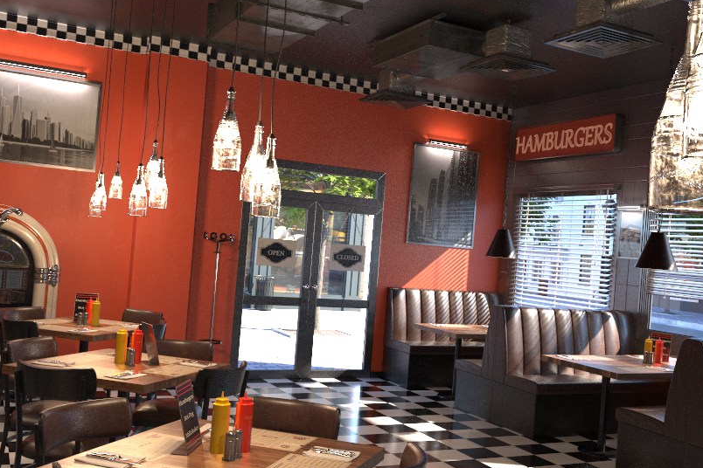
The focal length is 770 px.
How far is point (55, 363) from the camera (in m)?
4.66
